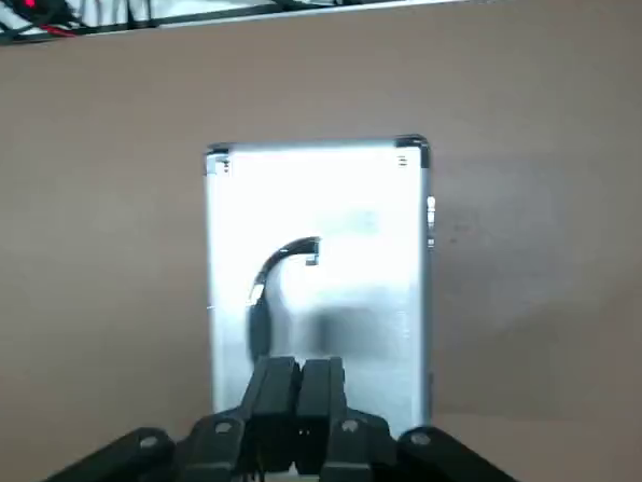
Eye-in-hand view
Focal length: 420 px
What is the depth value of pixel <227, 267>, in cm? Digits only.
30.2

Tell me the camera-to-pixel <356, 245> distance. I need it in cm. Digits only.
28.2

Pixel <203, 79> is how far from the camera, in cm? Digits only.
46.2

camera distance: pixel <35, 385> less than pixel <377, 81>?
no

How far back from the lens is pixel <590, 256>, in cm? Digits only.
39.1

